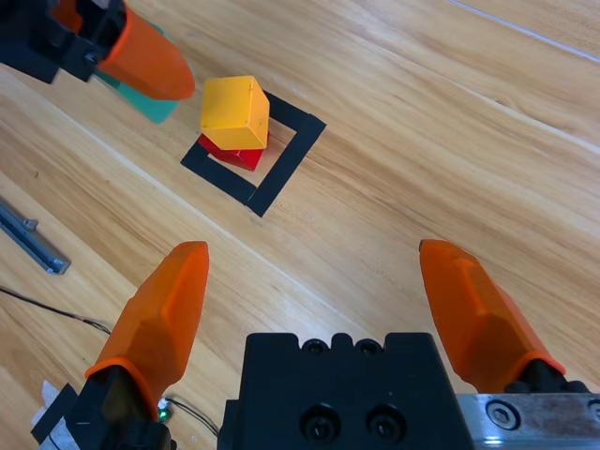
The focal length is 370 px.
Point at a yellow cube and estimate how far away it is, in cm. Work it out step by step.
Location: (234, 119)
Opposite edges: (234, 77), (234, 149)
Size in the image = 149 − 77 = 72 px
Real size ≈ 5.3 cm
Distance = focal length × real size / size in the image = 370 × 5.3 / 72 = 27.2 cm
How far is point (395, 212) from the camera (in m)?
0.30
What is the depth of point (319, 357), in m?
0.08
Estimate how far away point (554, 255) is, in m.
0.27
